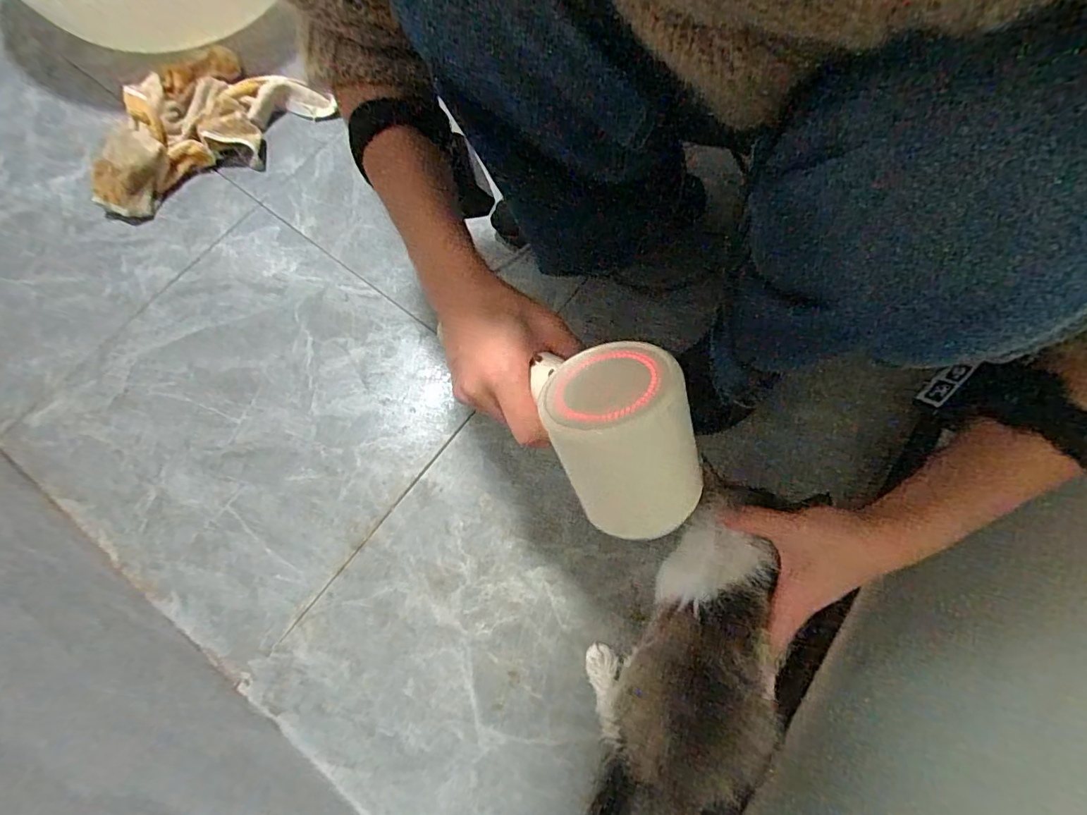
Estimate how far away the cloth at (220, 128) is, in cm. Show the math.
Opposite edges: (91, 197), (330, 97)
True size ≈ 32.7 cm
Apparent size = sqrt((330 - 91)^2 + (197 - 97)^2) = 259 px
Focal length ≈ 520 px
Depth = focal length * true size / apparent size = 520 * 32.7 / 259 = 65.7 cm
